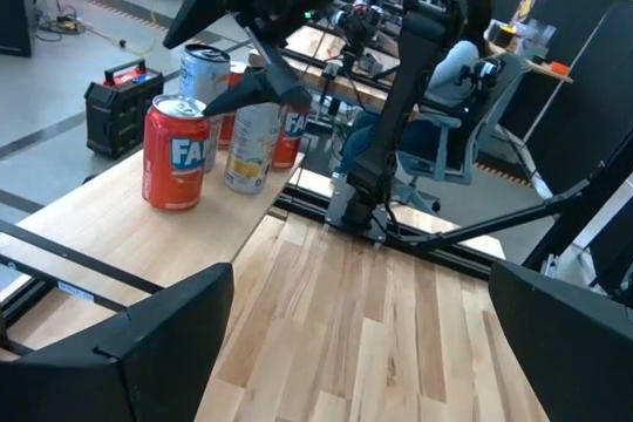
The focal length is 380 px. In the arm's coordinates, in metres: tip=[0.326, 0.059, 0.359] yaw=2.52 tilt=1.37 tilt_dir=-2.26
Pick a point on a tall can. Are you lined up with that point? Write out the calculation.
Tall can: pixel (204, 70)
Going straight down, the gripper lands: below the picture
Offset right in the picture ≈ -0.144 m
Offset up in the picture ≈ 0.376 m
Picture right, in the arm's axes = (cos(yaw), sin(yaw)) = (cos(2.52), sin(2.52)) = (-0.813, 0.582)
Picture up, in the arm's axes = (-sin(yaw), cos(yaw)) = (-0.582, -0.813)
Move = offset right * picture right + offset up * picture up = -0.144 * (-0.813, 0.582) + 0.376 * (-0.582, -0.813) = (-0.102, -0.389) m
New position = tip + move = (0.326, 0.059) + (-0.102, -0.389) = (0.224, -0.330) m
Distance to move = sqrt((-0.102)^2 + (-0.389)^2) = 0.402 m
Lined up (within 0.02 m)? 0.402 >= 0.02, so no
